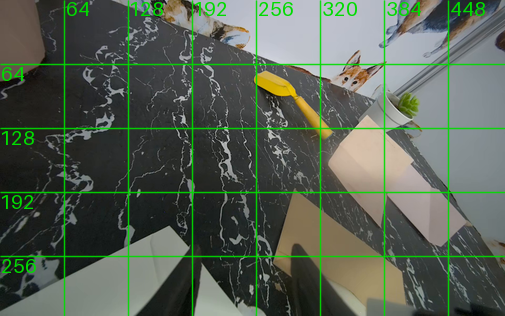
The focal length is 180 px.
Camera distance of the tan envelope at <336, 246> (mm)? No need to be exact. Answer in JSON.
{"value_mm": 258}
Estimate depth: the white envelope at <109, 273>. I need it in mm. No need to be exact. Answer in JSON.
{"value_mm": 141}
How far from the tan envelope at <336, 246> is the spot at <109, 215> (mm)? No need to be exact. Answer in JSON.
{"value_mm": 286}
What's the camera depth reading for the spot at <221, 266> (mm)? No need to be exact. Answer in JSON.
{"value_mm": 183}
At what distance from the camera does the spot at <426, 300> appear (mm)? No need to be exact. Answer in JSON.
{"value_mm": 279}
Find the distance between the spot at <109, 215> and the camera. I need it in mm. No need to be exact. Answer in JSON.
{"value_mm": 166}
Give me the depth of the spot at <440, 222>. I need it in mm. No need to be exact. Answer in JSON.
{"value_mm": 389}
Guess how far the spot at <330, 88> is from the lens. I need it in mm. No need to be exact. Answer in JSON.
{"value_mm": 543}
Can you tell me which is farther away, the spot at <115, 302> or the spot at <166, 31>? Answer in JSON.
{"value": "spot at <166, 31>"}
